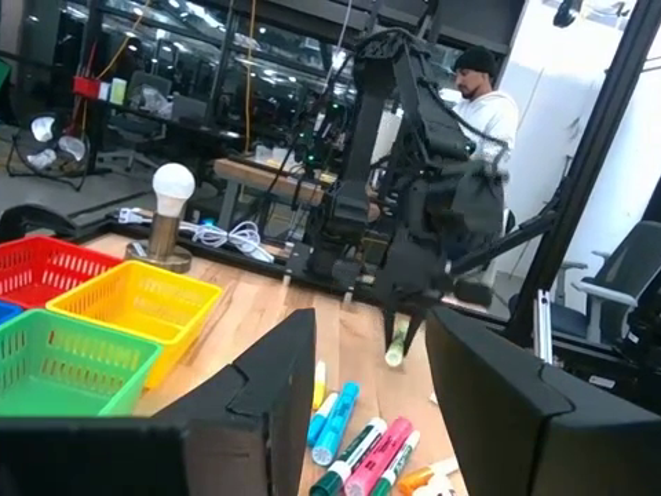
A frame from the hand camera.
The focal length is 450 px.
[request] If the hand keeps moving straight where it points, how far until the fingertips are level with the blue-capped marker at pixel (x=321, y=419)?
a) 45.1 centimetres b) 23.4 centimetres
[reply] b) 23.4 centimetres
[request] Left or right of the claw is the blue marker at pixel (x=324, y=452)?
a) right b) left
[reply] b) left
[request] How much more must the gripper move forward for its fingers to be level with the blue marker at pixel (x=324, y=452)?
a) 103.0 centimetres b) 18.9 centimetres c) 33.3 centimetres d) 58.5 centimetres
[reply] b) 18.9 centimetres
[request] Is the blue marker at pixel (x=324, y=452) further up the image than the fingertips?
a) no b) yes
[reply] a) no
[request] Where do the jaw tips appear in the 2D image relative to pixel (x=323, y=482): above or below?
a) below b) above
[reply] b) above
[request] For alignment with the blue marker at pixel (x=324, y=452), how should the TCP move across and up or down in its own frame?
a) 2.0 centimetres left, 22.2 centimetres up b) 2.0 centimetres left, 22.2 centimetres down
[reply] b) 2.0 centimetres left, 22.2 centimetres down
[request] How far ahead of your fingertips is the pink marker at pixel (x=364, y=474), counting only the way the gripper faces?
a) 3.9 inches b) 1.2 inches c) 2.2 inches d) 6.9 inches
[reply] d) 6.9 inches
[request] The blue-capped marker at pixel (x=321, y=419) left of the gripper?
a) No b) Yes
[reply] b) Yes
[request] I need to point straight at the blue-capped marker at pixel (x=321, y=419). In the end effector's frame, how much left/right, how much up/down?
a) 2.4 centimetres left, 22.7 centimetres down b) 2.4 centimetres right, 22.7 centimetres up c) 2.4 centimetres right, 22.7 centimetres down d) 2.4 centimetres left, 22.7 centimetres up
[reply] a) 2.4 centimetres left, 22.7 centimetres down
